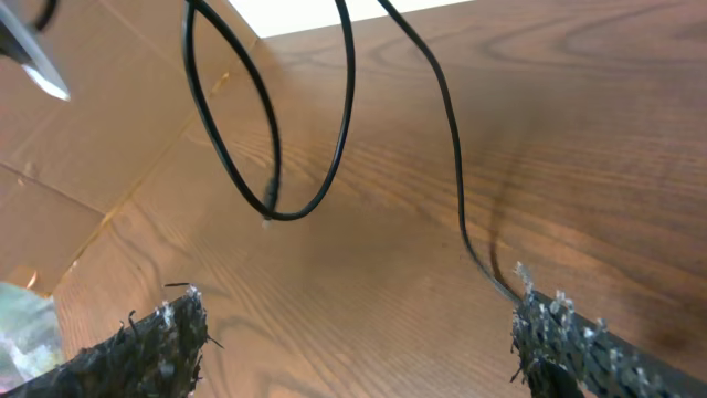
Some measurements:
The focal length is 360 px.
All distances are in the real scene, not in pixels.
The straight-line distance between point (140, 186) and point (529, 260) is 86.8 centimetres.
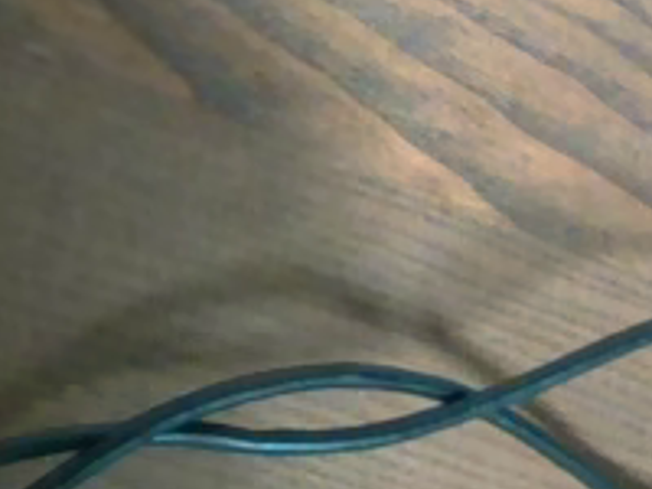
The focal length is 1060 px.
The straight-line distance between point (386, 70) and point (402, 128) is 1.3 centimetres.
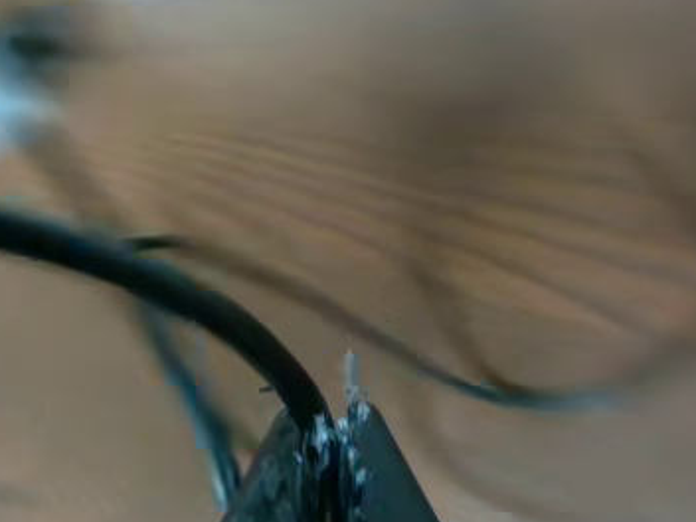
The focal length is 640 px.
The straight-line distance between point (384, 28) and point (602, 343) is 22.8 centimetres.
